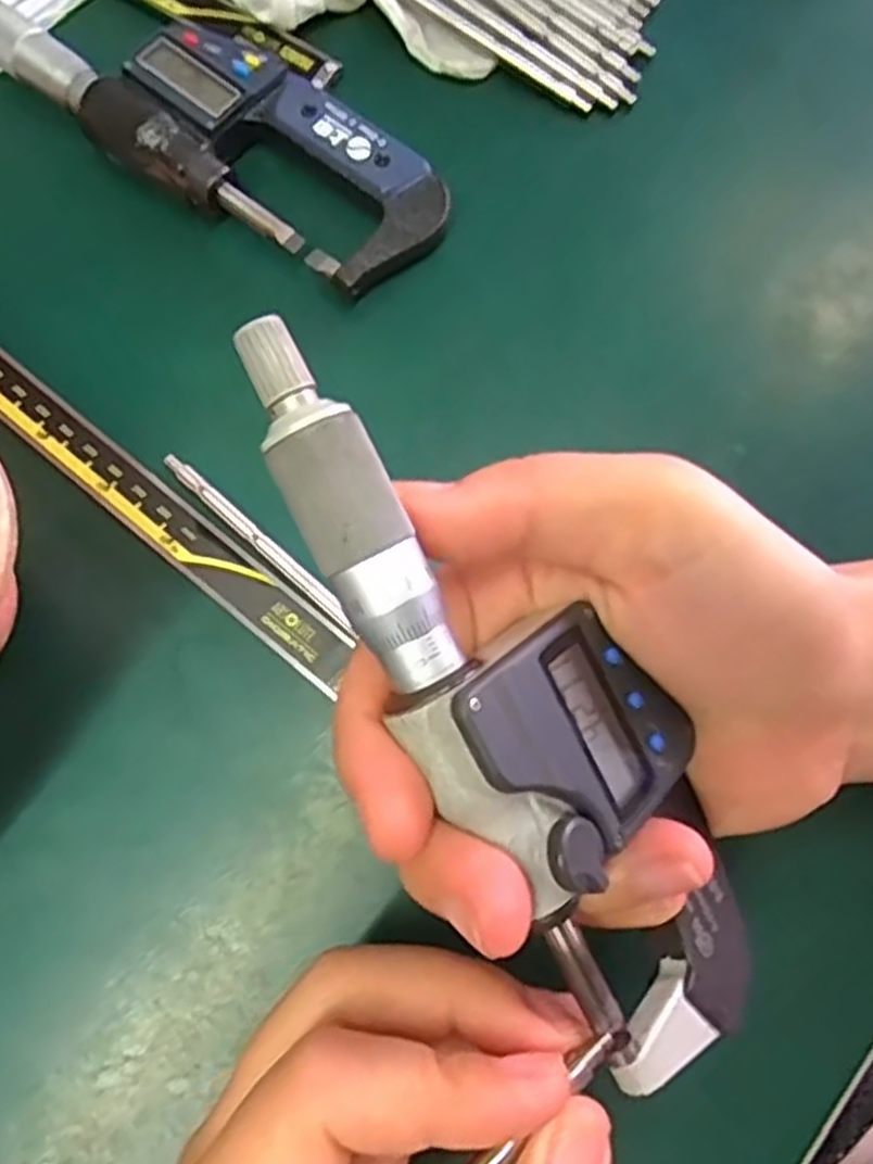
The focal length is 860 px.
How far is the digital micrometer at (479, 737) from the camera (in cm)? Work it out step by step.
Endpoints: (262, 318), (731, 1033)
Actual span ≈ 15.6 cm
Span in pixels = √((731 − 262)² + (1033 − 318)²) = 855 px
Depth = focal length × actual span / span in pixels = 860 × 15.6 / 855 = 15.7 cm
